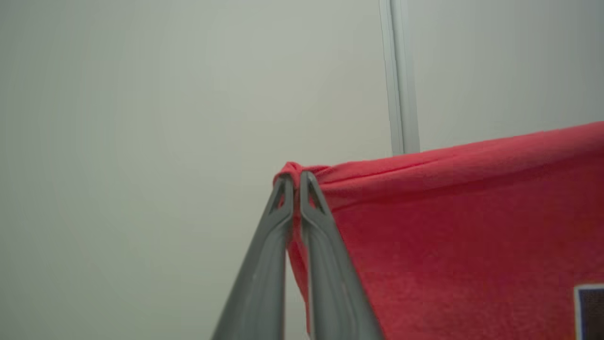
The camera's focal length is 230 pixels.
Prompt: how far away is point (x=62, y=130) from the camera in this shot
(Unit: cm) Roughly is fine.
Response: 46 centimeters

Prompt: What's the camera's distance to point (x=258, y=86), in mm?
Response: 527 millimeters

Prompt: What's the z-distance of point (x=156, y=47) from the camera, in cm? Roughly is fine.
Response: 50 centimeters

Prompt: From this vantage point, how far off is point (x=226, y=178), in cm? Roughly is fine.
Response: 50 centimeters

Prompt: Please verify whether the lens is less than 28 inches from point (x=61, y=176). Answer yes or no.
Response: yes

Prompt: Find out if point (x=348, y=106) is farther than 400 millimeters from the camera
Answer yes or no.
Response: yes

